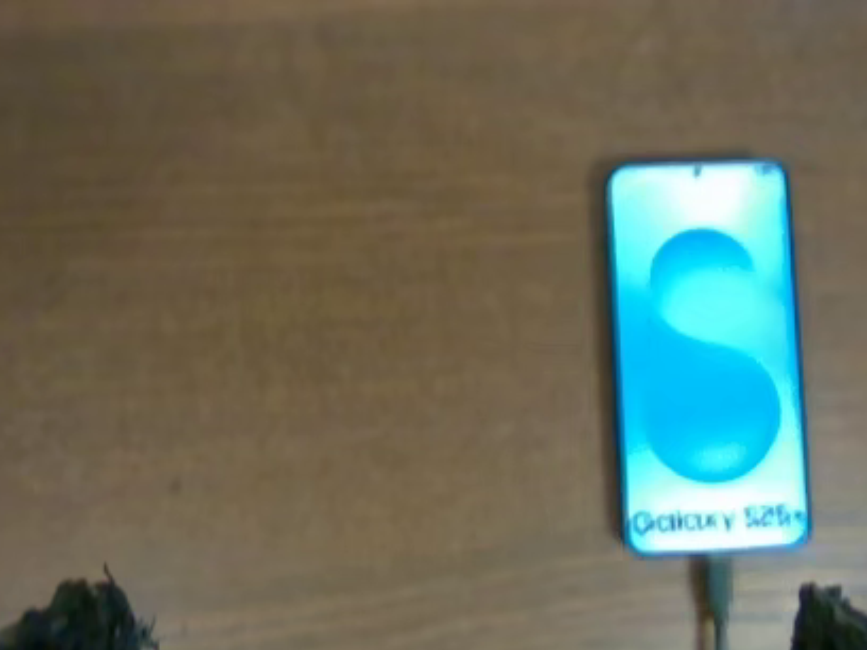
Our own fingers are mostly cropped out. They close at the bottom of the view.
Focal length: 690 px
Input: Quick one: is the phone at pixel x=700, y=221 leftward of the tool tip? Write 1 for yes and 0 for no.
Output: 0
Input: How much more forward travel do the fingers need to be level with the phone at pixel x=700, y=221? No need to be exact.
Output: Around 21 centimetres.
